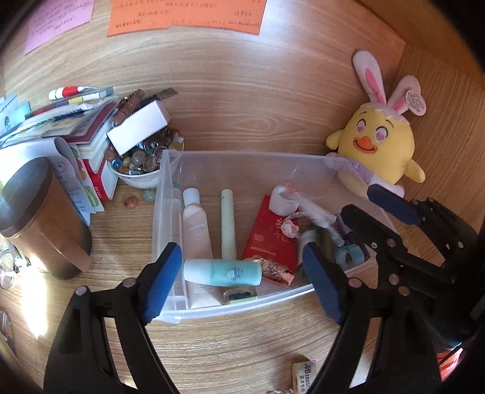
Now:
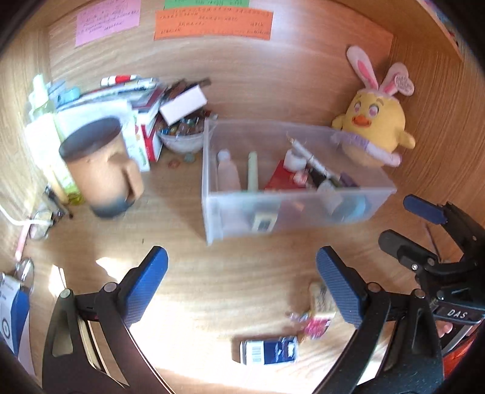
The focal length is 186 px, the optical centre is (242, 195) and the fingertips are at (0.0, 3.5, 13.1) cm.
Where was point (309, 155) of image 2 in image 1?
[302, 197]
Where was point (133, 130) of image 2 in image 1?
[74, 167]
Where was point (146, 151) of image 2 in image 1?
[96, 190]
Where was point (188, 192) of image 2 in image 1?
[148, 246]
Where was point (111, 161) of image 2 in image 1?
[43, 232]
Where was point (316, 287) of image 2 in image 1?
[300, 367]
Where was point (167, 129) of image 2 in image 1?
[119, 160]
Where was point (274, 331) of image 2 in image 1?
out of view
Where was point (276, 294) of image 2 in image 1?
[256, 374]
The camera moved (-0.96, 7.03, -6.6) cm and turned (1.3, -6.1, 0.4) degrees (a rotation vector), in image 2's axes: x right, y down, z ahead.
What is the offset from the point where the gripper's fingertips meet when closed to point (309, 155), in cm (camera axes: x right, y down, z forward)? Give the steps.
Match in image 1: (302, 197)
Lens distortion: small
Corrected for the turn = (302, 197) rotated by (-1.3, 6.1, -0.4) degrees = (325, 201)
Parallax in y = 201 - 155 = 46 px
Pixels from centre = 201 - 195 = 6 px
Depth = (focal length * move down - pixels from centre * move ahead) / parallax = (186 * 7.03 - 6 * (-6.6)) / 46 = (1307.58 - (-39.6)) / 46 = 1347.18 / 46 = 29.3 cm
Right of the camera ≈ 11.2 cm
Down from the camera ≈ -6.8 cm
From the fingertips = (right, down, depth) - fingertips = (11.2, -6.8, 29.3) - (0.0, 3.5, 13.1) = (11.2, -10.3, 16.2) cm
Would the fingertips close on that exact spot? no
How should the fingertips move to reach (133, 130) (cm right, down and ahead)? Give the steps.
Match in image 1: (74, 167)
Lens distortion: too large to triangulate
Estimated depth ≈ 22.2 cm
Right of the camera ≈ -15.7 cm
Down from the camera ≈ -9.4 cm
From the fingertips = (right, down, depth) - fingertips = (-15.7, -9.4, 22.2) - (0.0, 3.5, 13.1) = (-15.7, -12.9, 9.1) cm
Would the fingertips close on that exact spot? no
